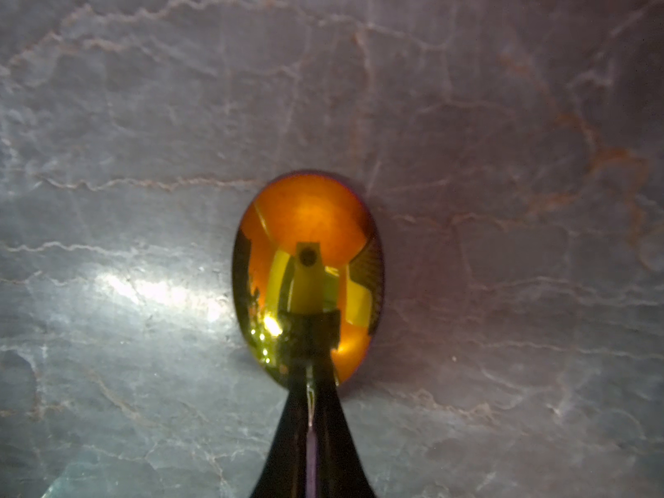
Report the depth value at the surface at (579, 146).
a. 7.6 centimetres
b. 4.4 centimetres
c. 1.5 centimetres
d. 2.5 centimetres
a
What's the depth to the surface at (256, 316)?
a. 4.8 centimetres
b. 7.3 centimetres
b
What depth would a depth sensor at the camera report for the surface at (213, 141)?
a. 6.7 centimetres
b. 3.3 centimetres
a
I need the actual distance from the surface at (493, 357) to the surface at (574, 78), not the on-screen one.
a. 2.8 centimetres
b. 4.7 centimetres
c. 7.6 centimetres
c
